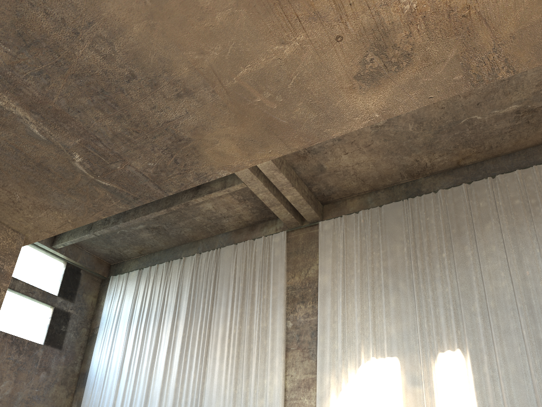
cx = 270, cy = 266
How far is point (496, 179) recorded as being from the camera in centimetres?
1135

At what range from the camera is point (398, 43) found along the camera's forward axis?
294 centimetres

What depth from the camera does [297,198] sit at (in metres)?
12.9

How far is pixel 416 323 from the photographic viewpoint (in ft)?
35.7

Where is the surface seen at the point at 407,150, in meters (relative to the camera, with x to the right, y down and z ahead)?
(3.45, -2.93, 11.74)

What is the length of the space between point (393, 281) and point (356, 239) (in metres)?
1.70

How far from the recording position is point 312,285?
13.0 meters

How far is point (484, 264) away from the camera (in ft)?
34.8

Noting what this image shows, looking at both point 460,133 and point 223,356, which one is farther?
point 223,356

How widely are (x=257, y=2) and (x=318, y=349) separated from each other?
9.93 m

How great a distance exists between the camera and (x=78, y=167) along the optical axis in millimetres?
4218

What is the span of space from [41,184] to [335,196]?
398 inches

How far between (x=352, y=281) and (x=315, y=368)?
2.45 metres

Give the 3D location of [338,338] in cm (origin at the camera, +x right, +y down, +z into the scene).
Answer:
(170, 181, 1173)

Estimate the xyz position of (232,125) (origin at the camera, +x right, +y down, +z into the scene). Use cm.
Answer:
(-31, -110, 366)

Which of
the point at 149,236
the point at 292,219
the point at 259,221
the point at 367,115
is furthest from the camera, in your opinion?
the point at 149,236

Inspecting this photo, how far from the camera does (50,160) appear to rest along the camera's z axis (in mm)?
4152

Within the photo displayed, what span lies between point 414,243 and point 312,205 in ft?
10.3

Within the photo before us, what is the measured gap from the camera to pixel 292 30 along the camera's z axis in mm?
2900

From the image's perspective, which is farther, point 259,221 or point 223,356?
point 259,221

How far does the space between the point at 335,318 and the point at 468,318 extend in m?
3.24

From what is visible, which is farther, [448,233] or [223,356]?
[223,356]

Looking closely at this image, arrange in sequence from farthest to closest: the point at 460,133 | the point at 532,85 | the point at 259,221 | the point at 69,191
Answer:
the point at 259,221
the point at 460,133
the point at 532,85
the point at 69,191
